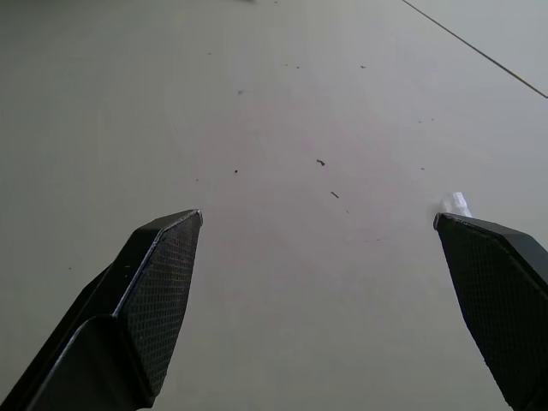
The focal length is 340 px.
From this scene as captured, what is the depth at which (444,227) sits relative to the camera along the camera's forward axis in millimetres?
97

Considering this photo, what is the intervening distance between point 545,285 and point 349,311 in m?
0.09

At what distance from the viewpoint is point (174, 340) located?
79 mm

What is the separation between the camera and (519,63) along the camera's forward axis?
264 millimetres

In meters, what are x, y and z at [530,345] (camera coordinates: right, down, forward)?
(0.049, 0.026, 0.063)

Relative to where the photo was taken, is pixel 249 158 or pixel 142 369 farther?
pixel 249 158

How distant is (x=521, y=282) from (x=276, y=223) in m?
0.11

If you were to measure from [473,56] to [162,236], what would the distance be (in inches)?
11.60

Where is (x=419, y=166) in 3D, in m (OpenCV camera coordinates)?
(0.087, -0.022, 0.195)

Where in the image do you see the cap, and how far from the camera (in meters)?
(453,203), 0.180 meters

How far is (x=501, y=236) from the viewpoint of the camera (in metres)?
0.07

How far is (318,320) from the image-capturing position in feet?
0.45

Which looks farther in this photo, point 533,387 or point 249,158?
point 249,158

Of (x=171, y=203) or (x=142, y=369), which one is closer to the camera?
(x=142, y=369)

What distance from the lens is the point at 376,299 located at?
0.14 meters

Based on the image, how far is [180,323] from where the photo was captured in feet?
0.28

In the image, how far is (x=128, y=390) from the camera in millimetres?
65
